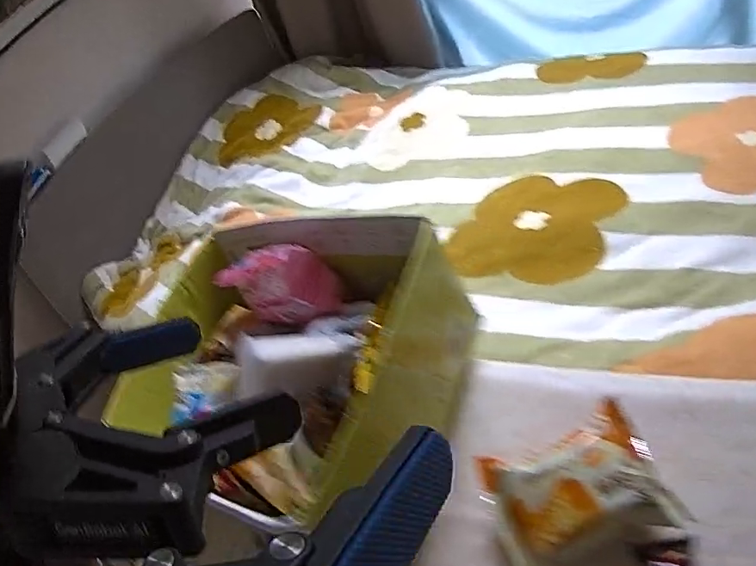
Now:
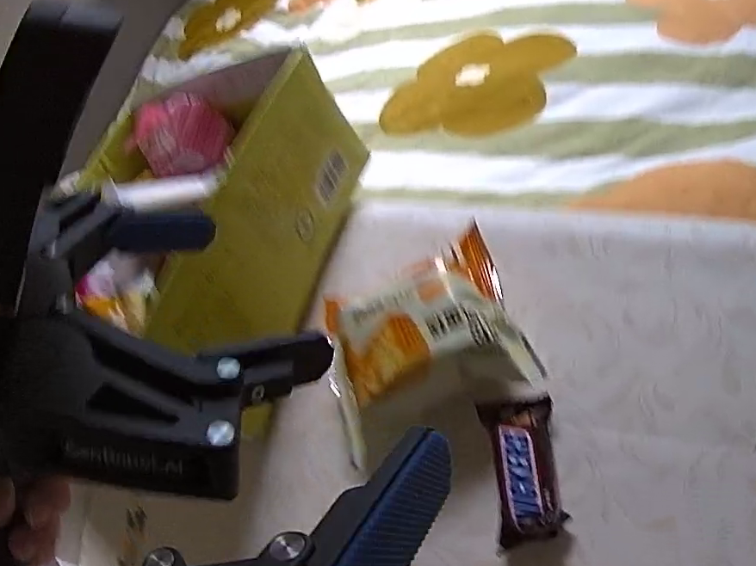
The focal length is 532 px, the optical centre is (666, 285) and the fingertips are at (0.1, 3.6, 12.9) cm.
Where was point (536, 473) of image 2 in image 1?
out of view
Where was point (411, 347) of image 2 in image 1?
[584, 506]
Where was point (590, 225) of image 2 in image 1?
[698, 391]
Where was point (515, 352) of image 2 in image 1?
[667, 505]
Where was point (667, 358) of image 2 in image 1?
out of view
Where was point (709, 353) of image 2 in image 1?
out of view
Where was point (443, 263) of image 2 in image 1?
[595, 433]
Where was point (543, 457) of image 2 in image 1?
out of view
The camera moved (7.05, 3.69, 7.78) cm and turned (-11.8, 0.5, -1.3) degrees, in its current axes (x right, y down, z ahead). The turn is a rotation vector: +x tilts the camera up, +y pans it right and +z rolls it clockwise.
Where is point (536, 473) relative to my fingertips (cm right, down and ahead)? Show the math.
In image 1: out of view, so can't triangulate
Depth ≈ 23.9 cm
Right of the camera ≈ -6.2 cm
Down from the camera ≈ 9.0 cm
From the fingertips = (right, down, depth) − fingertips = (-6.2, 9.0, 23.9) − (0.1, 3.6, 12.9) = (-6.3, 5.4, 11.0) cm
Would closing now pinch that exact spot? no
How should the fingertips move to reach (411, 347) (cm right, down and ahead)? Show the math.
In image 1: (584, 506)
Lens distortion: too large to triangulate
Depth ≈ 23.5 cm
Right of the camera ≈ -12.4 cm
Down from the camera ≈ 3.0 cm
From the fingertips = (right, down, depth) − fingertips = (-12.4, 3.0, 23.5) − (0.1, 3.6, 12.9) = (-12.5, -0.6, 10.6) cm
Would closing now pinch that exact spot? no
